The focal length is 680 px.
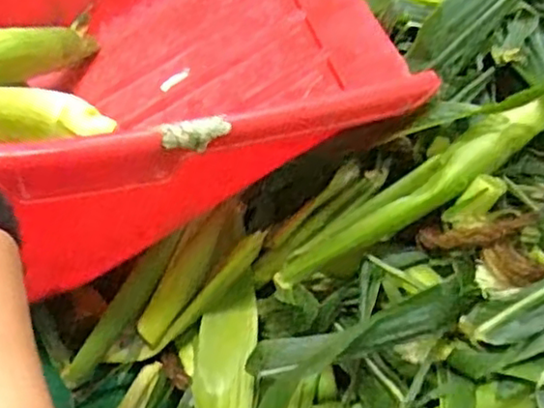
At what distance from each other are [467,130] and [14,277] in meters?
0.318

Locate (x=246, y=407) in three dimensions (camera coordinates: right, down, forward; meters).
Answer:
(-0.018, 0.147, 0.490)

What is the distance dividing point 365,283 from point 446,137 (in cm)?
12.2

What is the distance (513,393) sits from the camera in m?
0.376

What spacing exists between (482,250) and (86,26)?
0.561 m

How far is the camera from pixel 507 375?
37.9 centimetres

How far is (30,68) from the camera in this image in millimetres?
754

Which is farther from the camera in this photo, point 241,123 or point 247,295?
point 247,295

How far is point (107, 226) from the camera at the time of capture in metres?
0.464

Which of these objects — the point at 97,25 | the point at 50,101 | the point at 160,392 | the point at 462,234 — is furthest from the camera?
the point at 97,25

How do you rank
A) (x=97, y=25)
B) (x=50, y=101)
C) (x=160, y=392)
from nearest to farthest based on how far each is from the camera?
(x=160, y=392) → (x=50, y=101) → (x=97, y=25)

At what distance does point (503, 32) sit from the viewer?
1.666 ft

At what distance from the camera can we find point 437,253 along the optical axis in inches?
17.59

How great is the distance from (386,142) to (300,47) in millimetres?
166

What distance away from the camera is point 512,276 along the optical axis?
410 millimetres

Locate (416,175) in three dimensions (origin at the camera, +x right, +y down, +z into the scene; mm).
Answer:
(101, -20, 474)

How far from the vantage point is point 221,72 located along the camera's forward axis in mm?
654

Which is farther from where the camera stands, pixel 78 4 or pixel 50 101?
pixel 78 4

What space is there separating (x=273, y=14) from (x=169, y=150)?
0.293 metres

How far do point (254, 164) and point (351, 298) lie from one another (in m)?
0.119

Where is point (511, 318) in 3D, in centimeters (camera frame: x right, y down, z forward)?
(13.6, 6.5, 38.9)

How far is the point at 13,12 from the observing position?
0.834 meters

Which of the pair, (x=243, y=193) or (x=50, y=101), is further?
(x=50, y=101)
